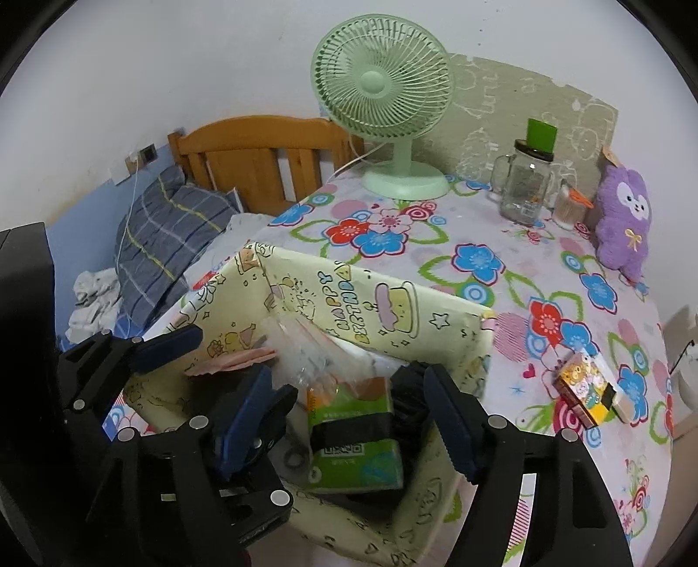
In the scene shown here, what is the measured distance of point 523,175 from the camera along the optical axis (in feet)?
1.076

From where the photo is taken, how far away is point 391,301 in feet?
0.583

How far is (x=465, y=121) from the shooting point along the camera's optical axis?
0.425 meters

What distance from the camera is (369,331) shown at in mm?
206

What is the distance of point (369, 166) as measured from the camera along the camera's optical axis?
1.827 ft

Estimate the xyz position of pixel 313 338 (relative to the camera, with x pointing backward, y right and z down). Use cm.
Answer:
(-19.2, -2.4, 2.8)

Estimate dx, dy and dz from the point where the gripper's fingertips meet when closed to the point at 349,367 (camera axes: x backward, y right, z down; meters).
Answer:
(-0.041, 0.000, 0.008)

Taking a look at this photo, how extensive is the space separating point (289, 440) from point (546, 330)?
288mm

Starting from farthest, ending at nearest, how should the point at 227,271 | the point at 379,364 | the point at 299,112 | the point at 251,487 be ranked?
the point at 299,112 > the point at 379,364 > the point at 227,271 > the point at 251,487

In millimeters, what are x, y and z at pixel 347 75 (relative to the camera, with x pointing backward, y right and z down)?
(-278, 0, -311)

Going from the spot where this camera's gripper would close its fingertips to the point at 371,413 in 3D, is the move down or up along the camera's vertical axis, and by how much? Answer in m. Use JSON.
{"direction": "down", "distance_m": 0.030}

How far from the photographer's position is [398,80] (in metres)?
0.261

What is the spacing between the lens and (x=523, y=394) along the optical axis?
0.200 metres

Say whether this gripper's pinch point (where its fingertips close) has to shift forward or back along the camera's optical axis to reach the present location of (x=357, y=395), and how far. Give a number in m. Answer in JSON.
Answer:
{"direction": "forward", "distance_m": 0.027}

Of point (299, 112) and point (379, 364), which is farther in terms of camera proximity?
point (299, 112)

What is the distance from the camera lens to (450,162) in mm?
509

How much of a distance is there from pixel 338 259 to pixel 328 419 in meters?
0.229

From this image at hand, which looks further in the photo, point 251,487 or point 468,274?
point 468,274

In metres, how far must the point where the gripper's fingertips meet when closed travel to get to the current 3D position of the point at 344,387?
0.037

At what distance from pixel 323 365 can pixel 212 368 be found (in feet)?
0.268

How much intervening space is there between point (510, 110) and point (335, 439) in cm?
59.3

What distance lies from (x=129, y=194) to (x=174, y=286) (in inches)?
23.26

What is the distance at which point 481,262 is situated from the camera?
321 millimetres

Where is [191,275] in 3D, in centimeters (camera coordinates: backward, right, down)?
(-50.4, -33.1, -4.9)

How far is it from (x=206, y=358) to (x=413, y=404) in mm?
157

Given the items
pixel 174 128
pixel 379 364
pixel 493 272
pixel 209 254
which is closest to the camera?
pixel 379 364

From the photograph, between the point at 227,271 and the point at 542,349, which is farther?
the point at 542,349
